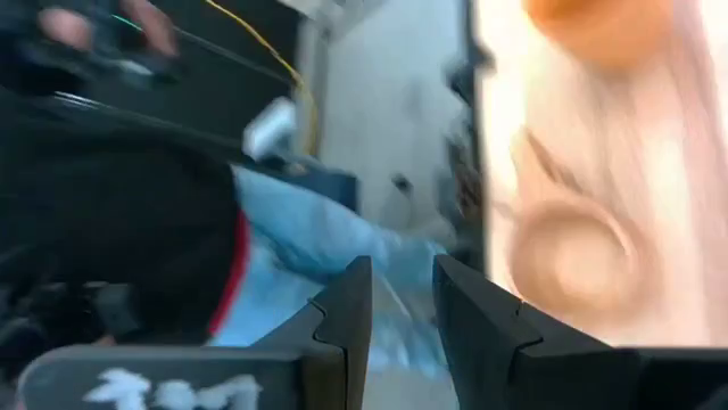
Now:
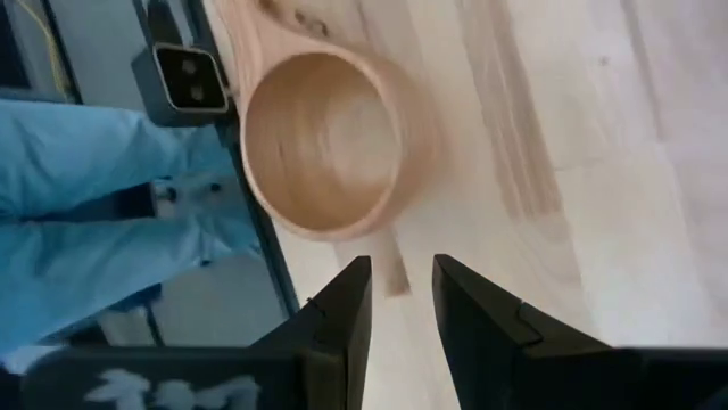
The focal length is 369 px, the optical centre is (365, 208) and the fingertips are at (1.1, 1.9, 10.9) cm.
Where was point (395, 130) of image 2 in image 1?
[629, 268]
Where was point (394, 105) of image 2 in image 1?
[631, 252]
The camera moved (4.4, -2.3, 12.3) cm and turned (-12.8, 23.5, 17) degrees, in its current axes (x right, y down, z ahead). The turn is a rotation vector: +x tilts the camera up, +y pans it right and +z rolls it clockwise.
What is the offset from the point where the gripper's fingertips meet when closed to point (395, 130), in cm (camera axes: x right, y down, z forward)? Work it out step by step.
Same point in image 1: (629, 268)
Lens distortion: too large to triangulate
Depth ~ 15.0 cm
Right of the camera = (x - centre x) * depth / focal length = (395 - 365) * 15.0 / 369 = 1.2 cm
Down from the camera = (y - centre y) * depth / focal length = (130 - 208) * 15.0 / 369 = -3.2 cm
From the fingertips = (right, down, depth) - fingertips = (1.2, -3.2, 15.0) - (1.1, 1.9, 10.9) = (0.1, -5.1, 4.1) cm
Between the fingers? no
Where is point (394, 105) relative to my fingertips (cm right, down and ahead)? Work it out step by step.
Same point in image 1: (631, 252)
Lens distortion: too large to triangulate
Depth ~ 14.8 cm
Right of the camera = (x - centre x) * depth / focal length = (394 - 365) * 14.8 / 369 = 1.2 cm
Down from the camera = (y - centre y) * depth / focal length = (105 - 208) * 14.8 / 369 = -4.1 cm
From the fingertips = (right, down, depth) - fingertips = (1.2, -4.1, 14.8) - (1.1, 1.9, 10.9) = (0.1, -6.0, 3.9) cm
Between the fingers? no
